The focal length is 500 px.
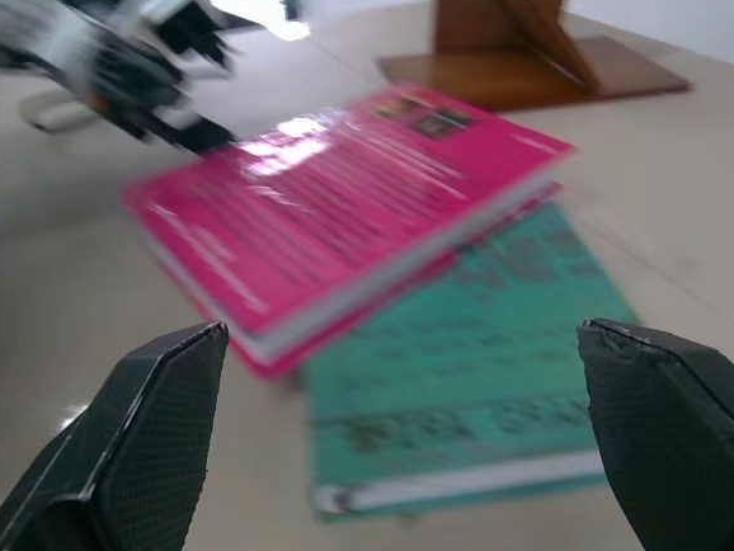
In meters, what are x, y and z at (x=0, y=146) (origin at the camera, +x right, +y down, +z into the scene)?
(-0.370, -0.130, 0.493)

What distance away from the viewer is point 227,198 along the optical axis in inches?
11.70

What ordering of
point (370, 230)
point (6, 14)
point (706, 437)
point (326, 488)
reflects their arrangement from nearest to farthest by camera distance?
point (706, 437), point (326, 488), point (370, 230), point (6, 14)

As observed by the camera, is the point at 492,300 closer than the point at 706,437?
No

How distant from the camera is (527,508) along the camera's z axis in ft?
0.701

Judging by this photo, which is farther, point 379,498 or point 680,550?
point 379,498

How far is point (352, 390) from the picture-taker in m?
0.233

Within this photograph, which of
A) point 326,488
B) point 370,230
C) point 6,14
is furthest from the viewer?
point 6,14

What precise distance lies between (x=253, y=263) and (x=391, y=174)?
10.9 centimetres

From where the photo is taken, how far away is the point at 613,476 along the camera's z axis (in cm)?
8.6

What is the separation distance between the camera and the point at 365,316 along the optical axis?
0.264 m

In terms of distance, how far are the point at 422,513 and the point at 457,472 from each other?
1.17 inches

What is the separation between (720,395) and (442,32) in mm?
607

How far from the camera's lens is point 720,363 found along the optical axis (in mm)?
71

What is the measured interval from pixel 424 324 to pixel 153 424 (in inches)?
7.96

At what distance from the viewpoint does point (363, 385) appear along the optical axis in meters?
0.235

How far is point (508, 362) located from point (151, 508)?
200mm

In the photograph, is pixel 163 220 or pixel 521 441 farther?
pixel 163 220

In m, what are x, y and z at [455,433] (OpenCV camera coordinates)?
(0.038, 0.068, 0.213)

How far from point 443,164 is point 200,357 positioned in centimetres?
25.7

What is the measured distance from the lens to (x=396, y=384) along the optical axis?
0.234 m

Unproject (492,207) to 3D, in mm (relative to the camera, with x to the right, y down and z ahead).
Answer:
(73, -40, 295)

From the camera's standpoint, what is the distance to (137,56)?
0.343 metres
